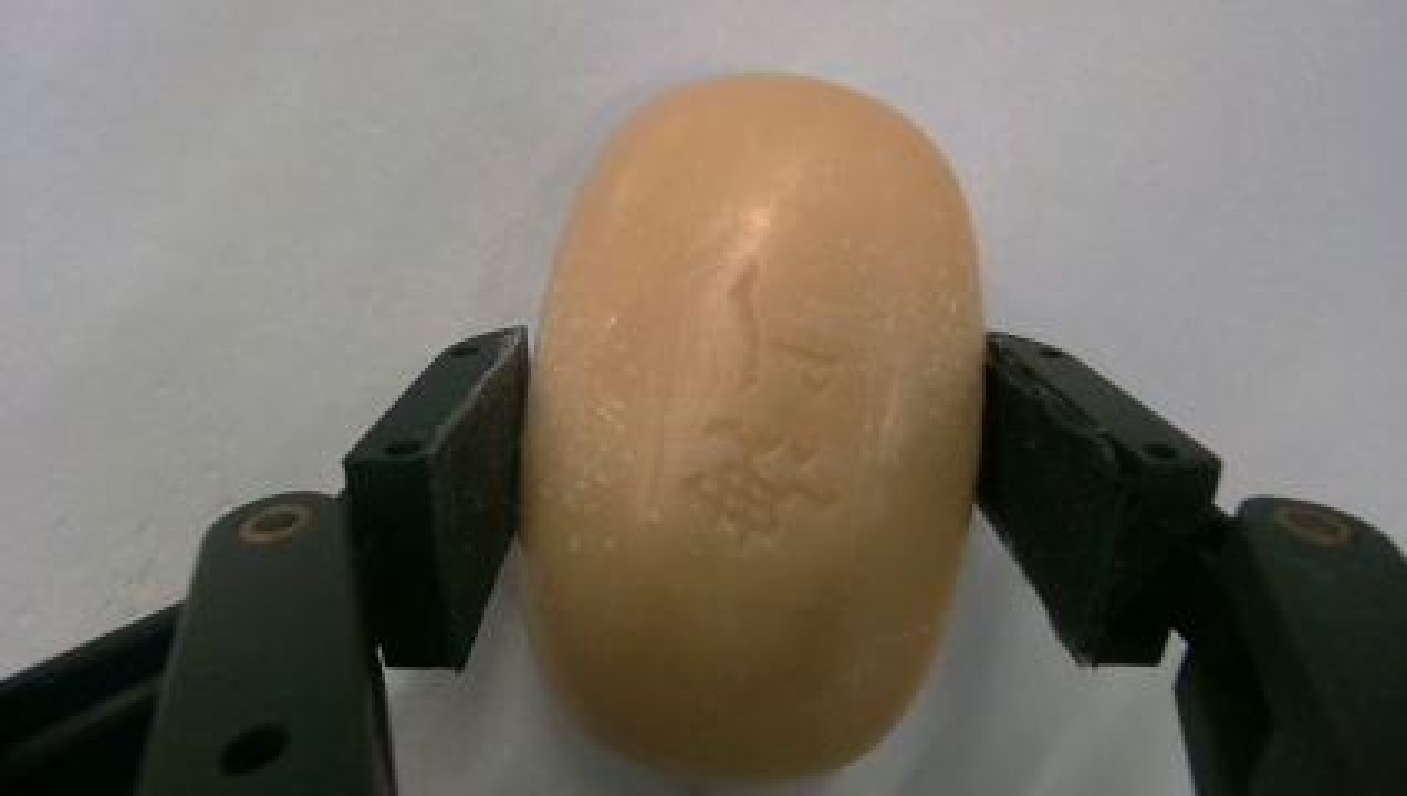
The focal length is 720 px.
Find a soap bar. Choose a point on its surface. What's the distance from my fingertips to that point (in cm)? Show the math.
Where the fingertips would meet: pixel (735, 367), depth ~ 10.8 cm
Soap bar: pixel (748, 439), depth ~ 7.8 cm
Ahead = object depth - fingertip depth = 7.8 - 10.8 = -3.0 cm
Right of the fingertips ~ 0.0 cm
Down from the fingertips ~ 0.9 cm
Straight-line distance = sqrt(ahead**2 + right**2 + down**2) = sqrt((-3.0)**2 + 0.0**2 + 0.9**2) = 3.1 cm
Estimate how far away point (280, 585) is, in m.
0.062
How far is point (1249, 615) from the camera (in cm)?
6.1
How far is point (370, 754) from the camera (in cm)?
4.8
